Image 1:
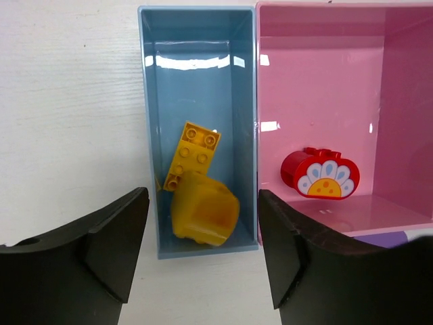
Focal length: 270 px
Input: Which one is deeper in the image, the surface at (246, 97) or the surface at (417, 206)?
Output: the surface at (417, 206)
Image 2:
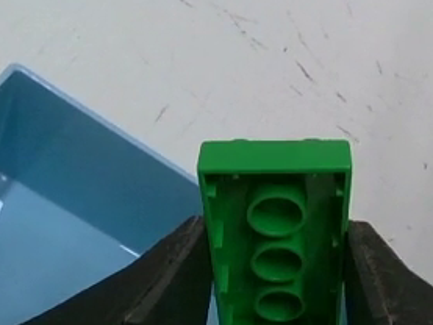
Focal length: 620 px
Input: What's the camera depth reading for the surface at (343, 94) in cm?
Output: around 36.1 cm
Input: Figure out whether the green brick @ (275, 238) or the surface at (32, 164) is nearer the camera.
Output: the green brick @ (275, 238)
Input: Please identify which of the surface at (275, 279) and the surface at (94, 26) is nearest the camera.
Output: the surface at (275, 279)
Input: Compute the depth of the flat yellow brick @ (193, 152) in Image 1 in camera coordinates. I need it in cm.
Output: around 22.4 cm
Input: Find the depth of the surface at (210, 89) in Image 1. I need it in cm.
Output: around 24.2 cm
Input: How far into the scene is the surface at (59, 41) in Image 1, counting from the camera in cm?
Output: around 22.4 cm
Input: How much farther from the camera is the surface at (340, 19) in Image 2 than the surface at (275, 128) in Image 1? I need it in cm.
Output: 13.5 cm
